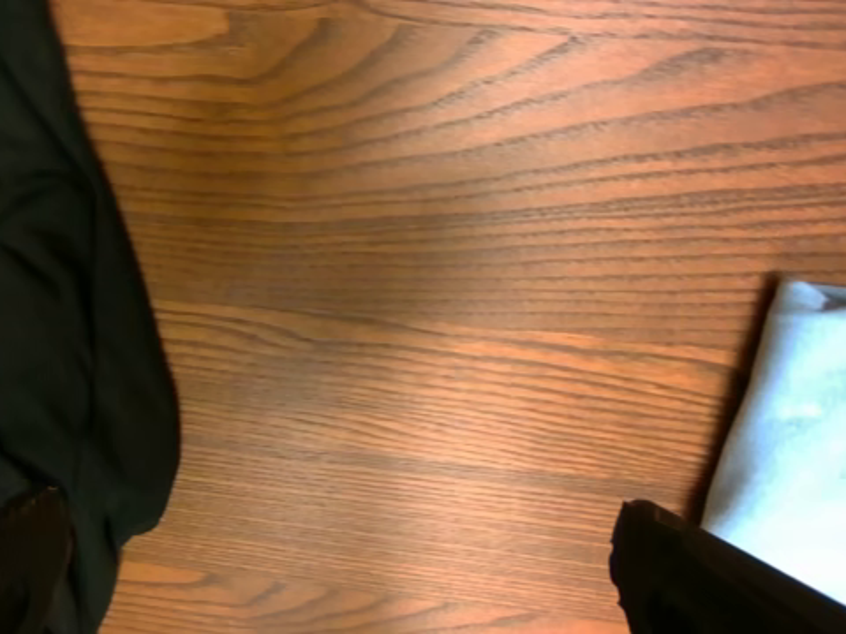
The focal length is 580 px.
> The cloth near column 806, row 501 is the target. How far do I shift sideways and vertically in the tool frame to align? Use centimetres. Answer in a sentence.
It's 20.7 centimetres to the right and 11.2 centimetres down in the gripper's frame.
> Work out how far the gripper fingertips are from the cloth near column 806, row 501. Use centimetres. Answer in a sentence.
The distance separating the cloth near column 806, row 501 from the fingertips is 26.5 centimetres.
